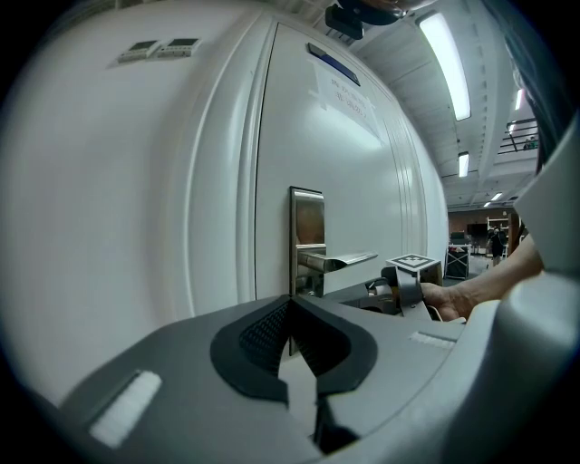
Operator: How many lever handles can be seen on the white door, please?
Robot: Just one
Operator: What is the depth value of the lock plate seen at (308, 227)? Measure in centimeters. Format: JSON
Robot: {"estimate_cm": 23.3}
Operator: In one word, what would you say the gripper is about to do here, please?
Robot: Opening
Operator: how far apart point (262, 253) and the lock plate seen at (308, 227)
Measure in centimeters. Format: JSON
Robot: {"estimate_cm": 8.9}
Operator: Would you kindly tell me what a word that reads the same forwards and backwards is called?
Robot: A word that reads the same forwards and backwards is called a palindrome.
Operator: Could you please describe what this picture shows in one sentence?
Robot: A gripper is held up close to a white door with a shiny metal handle, while a person's hand is visible at the right in a large indoor space with ceiling lights.
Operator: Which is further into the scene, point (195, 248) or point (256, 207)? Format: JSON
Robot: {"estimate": "point (256, 207)"}
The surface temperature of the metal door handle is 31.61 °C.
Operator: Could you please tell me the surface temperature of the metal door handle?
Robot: The surface temperature of the metal door handle is 31.61 °C.
